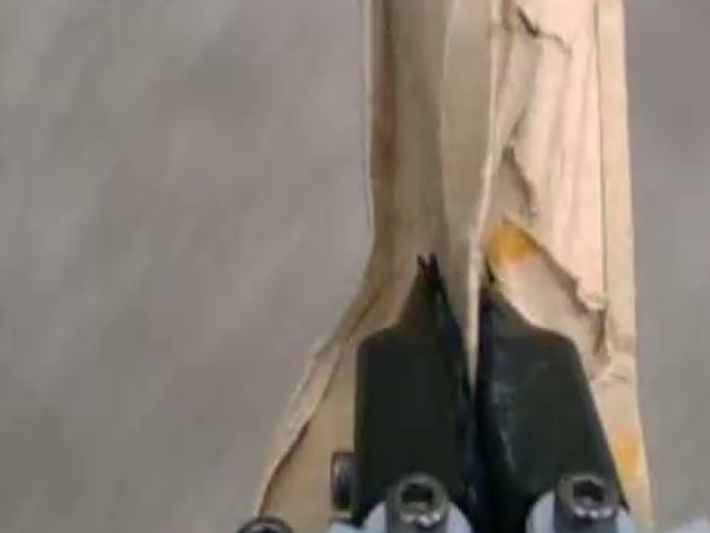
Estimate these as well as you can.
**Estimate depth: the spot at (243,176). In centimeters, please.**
40

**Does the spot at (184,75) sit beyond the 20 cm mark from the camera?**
Yep

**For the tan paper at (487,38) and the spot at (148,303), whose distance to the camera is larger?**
spot at (148,303)

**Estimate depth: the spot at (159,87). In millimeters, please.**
403

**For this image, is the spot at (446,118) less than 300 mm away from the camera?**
Yep

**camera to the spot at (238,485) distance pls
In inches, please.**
13

